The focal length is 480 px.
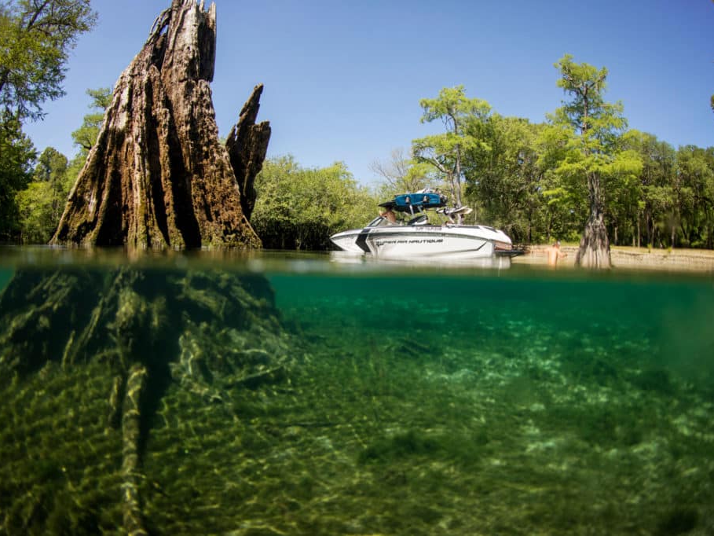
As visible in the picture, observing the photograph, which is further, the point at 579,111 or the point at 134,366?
the point at 579,111

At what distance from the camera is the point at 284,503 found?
652 centimetres

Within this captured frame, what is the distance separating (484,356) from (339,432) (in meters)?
6.69

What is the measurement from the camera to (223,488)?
21.9ft

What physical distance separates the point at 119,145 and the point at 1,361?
28.6ft

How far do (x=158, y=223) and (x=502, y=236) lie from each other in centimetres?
1321

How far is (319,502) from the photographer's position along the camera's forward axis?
6614 mm

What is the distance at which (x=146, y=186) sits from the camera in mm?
16209

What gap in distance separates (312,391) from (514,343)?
8013 millimetres

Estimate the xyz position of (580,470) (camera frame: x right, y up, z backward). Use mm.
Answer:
(3676, -3334, -7928)

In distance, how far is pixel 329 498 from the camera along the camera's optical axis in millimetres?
6693

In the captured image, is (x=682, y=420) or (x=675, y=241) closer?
(x=682, y=420)

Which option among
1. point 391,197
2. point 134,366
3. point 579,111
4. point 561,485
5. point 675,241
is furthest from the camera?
point 391,197

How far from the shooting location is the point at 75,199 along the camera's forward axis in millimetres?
16381

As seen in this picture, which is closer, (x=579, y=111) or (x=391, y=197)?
(x=579, y=111)

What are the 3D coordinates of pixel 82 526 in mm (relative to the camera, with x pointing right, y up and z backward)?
(-3535, -3337, -6163)

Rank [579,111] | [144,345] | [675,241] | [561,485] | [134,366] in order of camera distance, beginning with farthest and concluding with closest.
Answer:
[579,111]
[675,241]
[144,345]
[134,366]
[561,485]

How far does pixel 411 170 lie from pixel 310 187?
9278 mm

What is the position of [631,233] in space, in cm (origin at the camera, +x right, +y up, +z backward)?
(2688, 335, -4719)

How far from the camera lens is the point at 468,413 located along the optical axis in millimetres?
9482

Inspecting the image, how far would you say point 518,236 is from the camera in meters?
50.0

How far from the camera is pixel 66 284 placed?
1280cm

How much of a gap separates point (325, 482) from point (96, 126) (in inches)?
1951
